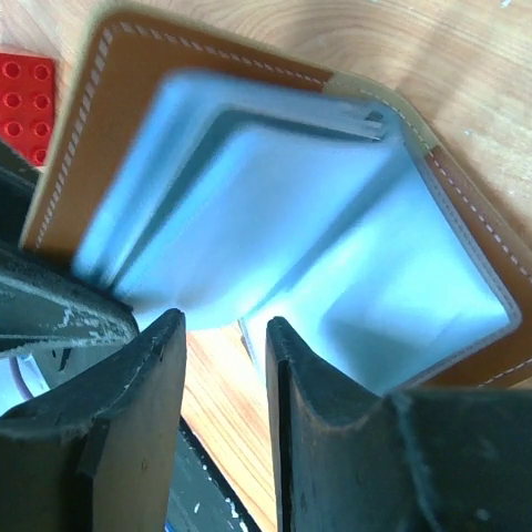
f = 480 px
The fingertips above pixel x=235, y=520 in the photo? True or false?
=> True
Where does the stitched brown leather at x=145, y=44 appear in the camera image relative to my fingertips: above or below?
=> Above
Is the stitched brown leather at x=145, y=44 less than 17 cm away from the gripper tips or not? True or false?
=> True
